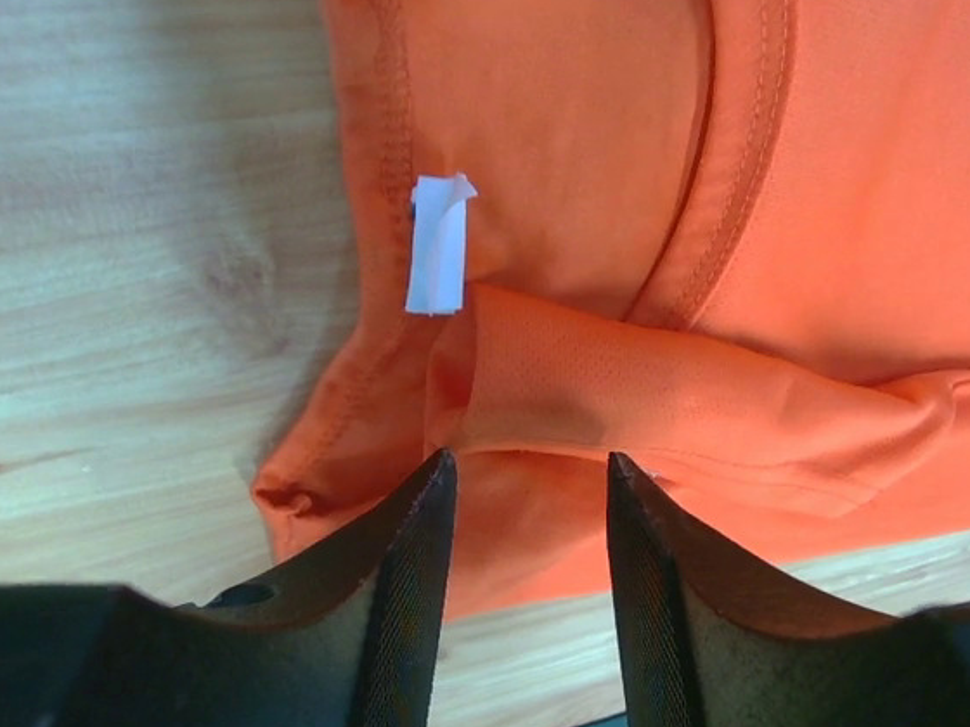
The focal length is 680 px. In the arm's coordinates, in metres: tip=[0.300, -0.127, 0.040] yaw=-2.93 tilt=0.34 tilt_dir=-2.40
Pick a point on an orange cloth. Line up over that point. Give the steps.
Orange cloth: pixel (771, 270)
Spot straight below the gripper: (518, 445)
Error right in the image ≈ 0.070 m
Error up in the image ≈ 0.026 m
Image right, in the arm's axes = (cos(yaw), sin(yaw)) = (cos(-2.93), sin(-2.93)) = (-0.978, -0.210)
Image up, in the arm's axes = (-sin(yaw), cos(yaw)) = (0.210, -0.978)
Move = error right × image right + error up × image up = 0.070 × (-0.978, -0.210) + 0.026 × (0.210, -0.978) = (-0.063, -0.040) m
Goal = tip + move = (0.300, -0.127) + (-0.063, -0.040) = (0.237, -0.167) m
Length of the move = √((-0.063)² + (-0.040)²) = 0.075 m
Already lined up (within 0.02 m)? 0.075 ≥ 0.02, so no
